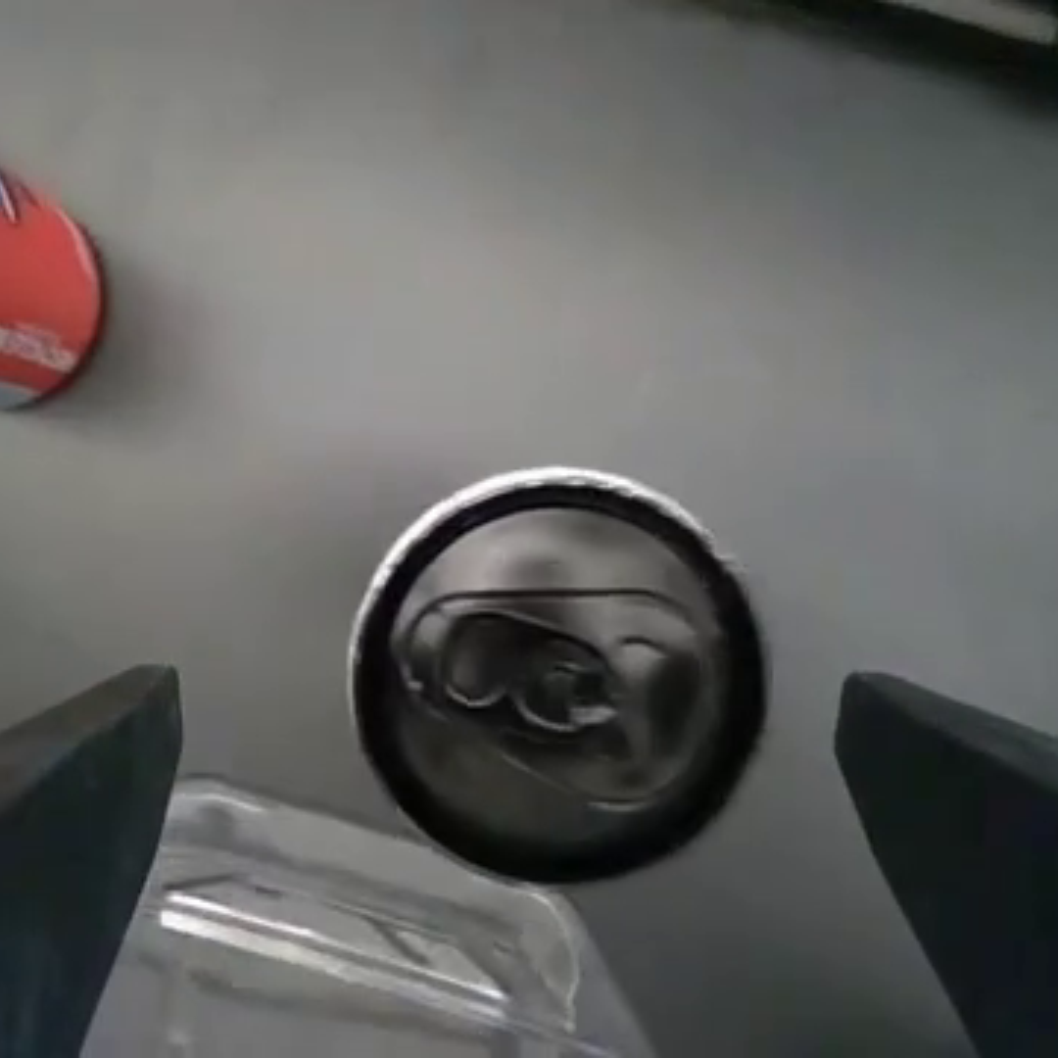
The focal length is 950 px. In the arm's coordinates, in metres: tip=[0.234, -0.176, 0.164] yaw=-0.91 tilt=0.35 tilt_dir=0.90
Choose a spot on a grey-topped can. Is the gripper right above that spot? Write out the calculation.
Grey-topped can: pixel (559, 674)
Spot straight below the gripper: (513, 673)
Gap right in the picture ≈ 0.006 m
Gap up in the picture ≈ 0.000 m
Picture right, in the arm's axes = (cos(yaw), sin(yaw)) = (cos(-0.91), sin(-0.91)) = (0.614, -0.790)
Picture up, in the arm's axes = (-sin(yaw), cos(yaw)) = (0.790, 0.614)
Move = gap right · picture right + gap up · picture up = 0.006 · (0.614, -0.790) + 0.000 · (0.790, 0.614) = (0.004, -0.005) m
New position = tip + move = (0.234, -0.176) + (0.004, -0.005) = (0.238, -0.181) m
Length of the move = √(0.004² + (-0.005)²) = 0.006 m
Lined up (within 0.02 m)? 0.006 < 0.02, so yes
